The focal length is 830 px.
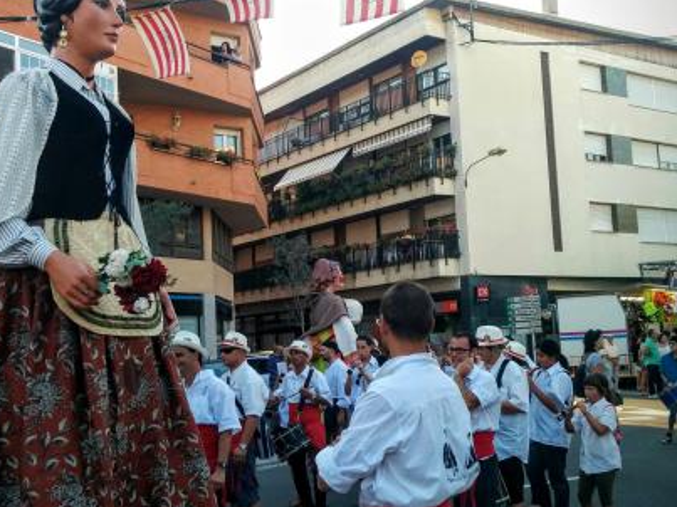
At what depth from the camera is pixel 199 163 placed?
26.1 m

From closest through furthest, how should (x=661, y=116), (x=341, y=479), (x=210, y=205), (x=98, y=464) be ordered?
(x=98, y=464) < (x=341, y=479) < (x=210, y=205) < (x=661, y=116)

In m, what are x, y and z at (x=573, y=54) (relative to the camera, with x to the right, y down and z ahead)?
(11.02, -9.33, 39.19)

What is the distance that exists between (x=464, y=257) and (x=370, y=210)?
595 centimetres

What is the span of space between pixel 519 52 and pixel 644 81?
326 inches

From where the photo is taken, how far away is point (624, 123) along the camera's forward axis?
40304mm

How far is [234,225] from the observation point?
33.7m

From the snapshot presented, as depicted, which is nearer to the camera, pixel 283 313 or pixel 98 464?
pixel 98 464

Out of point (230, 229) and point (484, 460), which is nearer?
point (484, 460)

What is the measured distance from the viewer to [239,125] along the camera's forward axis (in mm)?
29297

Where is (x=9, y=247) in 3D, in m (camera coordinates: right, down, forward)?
(-0.98, -0.02, 2.45)

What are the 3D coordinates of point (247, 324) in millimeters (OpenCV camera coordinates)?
(-5238, 4120, 47877)

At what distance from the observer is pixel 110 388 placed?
2.47 m

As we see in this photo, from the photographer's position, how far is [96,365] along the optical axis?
7.98 feet

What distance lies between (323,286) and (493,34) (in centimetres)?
3063

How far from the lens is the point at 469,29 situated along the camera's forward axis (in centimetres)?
3521

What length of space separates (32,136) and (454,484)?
236 cm

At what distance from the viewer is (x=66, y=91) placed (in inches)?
107

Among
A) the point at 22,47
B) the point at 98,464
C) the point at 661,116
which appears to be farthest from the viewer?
the point at 661,116

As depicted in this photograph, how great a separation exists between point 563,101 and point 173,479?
127ft

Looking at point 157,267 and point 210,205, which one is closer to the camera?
point 157,267

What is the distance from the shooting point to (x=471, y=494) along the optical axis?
21.0 feet

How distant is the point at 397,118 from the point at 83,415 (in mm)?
36088
